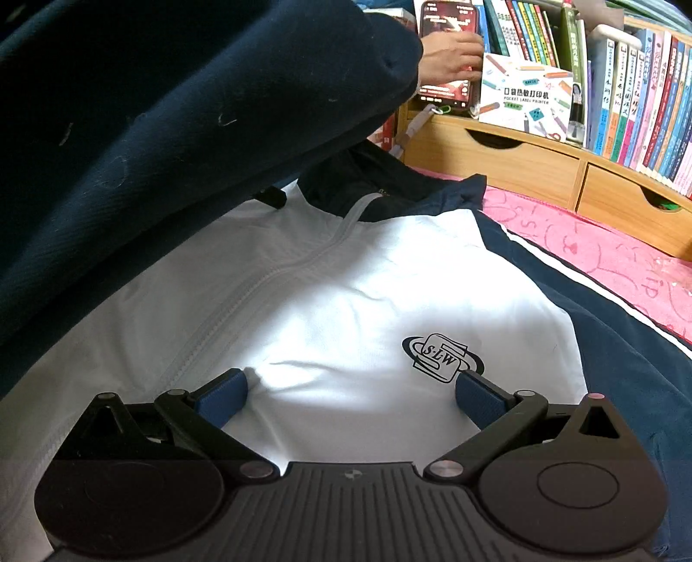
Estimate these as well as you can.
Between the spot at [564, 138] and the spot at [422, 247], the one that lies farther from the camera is the spot at [564, 138].
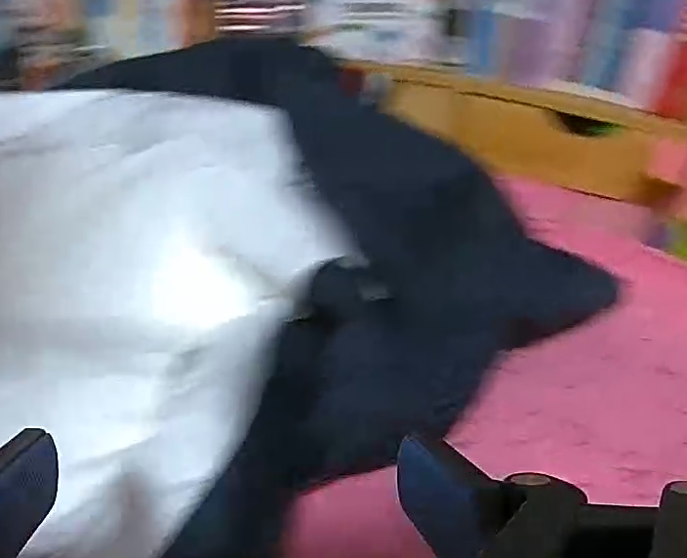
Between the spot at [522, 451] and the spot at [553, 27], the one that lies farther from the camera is the spot at [553, 27].
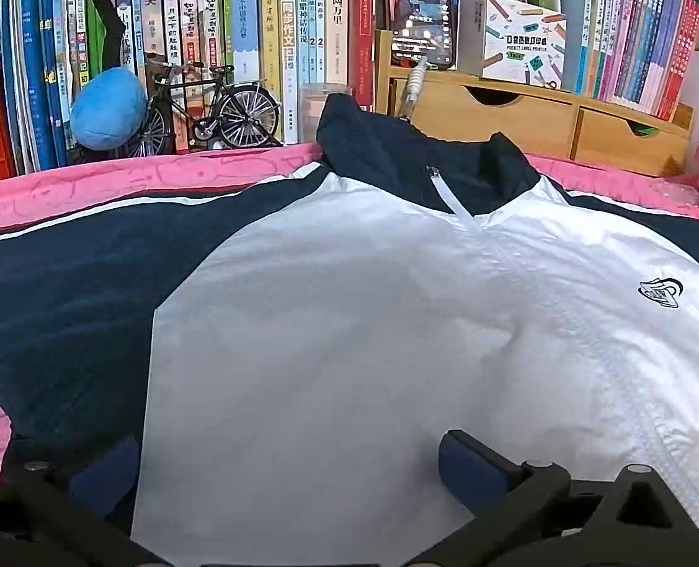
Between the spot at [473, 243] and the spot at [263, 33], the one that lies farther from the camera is the spot at [263, 33].
